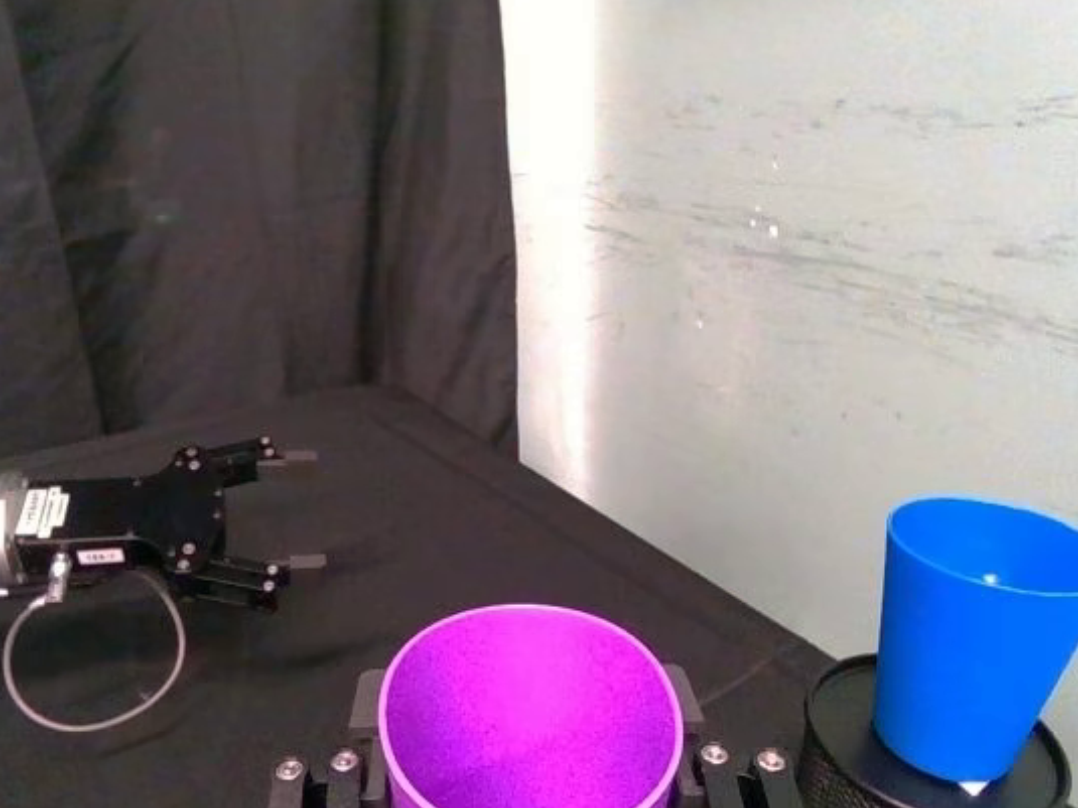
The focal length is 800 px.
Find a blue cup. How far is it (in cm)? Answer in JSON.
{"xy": [974, 661], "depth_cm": 24.2}
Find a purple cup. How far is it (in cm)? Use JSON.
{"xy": [530, 718], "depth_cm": 16.6}
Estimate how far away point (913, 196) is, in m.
0.637
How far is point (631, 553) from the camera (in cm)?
58.5
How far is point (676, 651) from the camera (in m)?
0.482
